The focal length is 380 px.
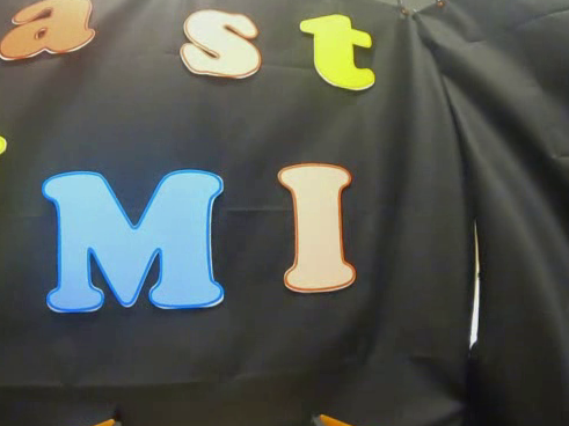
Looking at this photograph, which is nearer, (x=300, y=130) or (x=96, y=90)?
(x=96, y=90)

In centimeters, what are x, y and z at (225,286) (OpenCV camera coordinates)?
(-11.2, 15.9, 69.1)

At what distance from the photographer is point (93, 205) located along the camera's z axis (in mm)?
619

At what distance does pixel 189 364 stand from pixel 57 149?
21.32 inches

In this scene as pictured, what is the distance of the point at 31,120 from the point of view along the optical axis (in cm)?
58.8

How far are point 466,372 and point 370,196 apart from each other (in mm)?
535

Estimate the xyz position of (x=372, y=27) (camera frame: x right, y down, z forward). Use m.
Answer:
(0.279, -0.615, 0.934)

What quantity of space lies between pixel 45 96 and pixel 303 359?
81.9cm

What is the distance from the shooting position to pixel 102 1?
666 millimetres

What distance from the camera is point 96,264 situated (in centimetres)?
61.3

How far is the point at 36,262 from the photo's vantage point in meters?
0.564

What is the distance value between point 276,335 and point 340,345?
155 mm

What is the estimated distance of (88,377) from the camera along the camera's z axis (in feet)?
1.857

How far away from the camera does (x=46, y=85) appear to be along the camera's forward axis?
23.82 inches

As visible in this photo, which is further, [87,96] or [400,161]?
[400,161]

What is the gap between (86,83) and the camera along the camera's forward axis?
637 millimetres

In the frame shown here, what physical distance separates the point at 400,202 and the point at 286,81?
0.399 metres

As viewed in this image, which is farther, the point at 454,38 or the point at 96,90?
the point at 454,38

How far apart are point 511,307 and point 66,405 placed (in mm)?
948

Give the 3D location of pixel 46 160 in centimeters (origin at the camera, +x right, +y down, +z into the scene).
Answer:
(-43.7, -13.2, 59.4)

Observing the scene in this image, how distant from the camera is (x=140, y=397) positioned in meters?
0.596
